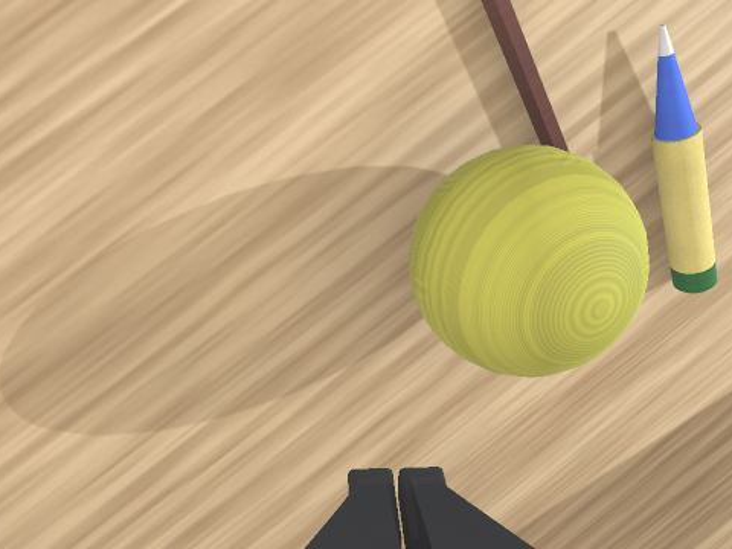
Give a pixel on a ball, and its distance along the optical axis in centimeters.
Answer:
(528, 261), 16.5 centimeters

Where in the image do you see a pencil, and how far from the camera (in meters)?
(525, 72), 0.203 meters

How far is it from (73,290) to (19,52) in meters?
0.063

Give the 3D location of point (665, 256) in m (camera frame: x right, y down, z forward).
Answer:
(0.117, -0.007, 0.267)

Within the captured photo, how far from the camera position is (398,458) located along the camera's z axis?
0.836ft

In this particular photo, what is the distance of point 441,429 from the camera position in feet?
0.844

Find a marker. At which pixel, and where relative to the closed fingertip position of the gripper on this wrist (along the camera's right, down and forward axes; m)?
[682,179], offset (0.104, -0.069, 0.119)

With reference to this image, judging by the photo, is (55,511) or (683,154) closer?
(55,511)

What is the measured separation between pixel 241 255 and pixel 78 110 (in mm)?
60

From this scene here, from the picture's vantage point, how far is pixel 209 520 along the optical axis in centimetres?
23.3

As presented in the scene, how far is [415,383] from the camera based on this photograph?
24.4cm

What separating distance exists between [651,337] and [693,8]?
12.7 cm

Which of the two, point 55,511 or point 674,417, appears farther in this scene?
point 674,417

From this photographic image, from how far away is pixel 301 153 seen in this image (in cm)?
19.5

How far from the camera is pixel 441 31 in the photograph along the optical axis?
197 mm

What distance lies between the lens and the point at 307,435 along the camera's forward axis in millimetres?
234

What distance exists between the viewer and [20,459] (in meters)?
0.198

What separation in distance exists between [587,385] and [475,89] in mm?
137

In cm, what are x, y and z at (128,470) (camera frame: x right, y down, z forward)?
(-7.6, 6.3, 21.3)
